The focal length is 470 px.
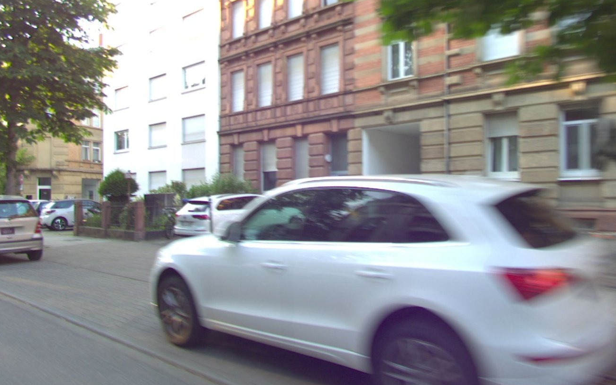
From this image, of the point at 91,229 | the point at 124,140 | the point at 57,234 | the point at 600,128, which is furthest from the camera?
the point at 124,140

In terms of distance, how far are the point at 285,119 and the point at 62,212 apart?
11.4 meters

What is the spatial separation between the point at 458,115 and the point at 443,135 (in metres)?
0.81

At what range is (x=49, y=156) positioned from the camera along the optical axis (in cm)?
4332

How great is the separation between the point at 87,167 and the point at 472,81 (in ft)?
134

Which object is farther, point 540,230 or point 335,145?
point 335,145

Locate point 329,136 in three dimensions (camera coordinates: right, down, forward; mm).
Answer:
(894, -2250, 19525)

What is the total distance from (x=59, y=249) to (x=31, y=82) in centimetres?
619

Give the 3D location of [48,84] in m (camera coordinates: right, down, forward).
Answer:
(-8.93, -3.63, 16.34)

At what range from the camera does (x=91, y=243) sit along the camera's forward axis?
15864 millimetres

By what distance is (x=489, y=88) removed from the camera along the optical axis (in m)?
14.6

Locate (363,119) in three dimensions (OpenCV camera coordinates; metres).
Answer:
(2.13, -2.68, 17.88)

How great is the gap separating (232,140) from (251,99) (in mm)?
2165

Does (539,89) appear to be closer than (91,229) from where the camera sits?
Yes

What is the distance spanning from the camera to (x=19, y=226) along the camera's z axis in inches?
434

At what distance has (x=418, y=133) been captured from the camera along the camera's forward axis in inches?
780

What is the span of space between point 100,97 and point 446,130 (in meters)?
11.5

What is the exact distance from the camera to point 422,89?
16.3 metres

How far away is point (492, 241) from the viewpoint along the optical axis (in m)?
2.79

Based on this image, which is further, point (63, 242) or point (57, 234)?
point (57, 234)

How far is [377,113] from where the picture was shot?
57.4 ft

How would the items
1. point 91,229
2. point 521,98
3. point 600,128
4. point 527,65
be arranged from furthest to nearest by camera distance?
point 91,229 → point 521,98 → point 600,128 → point 527,65

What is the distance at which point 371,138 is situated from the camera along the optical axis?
61.4 feet
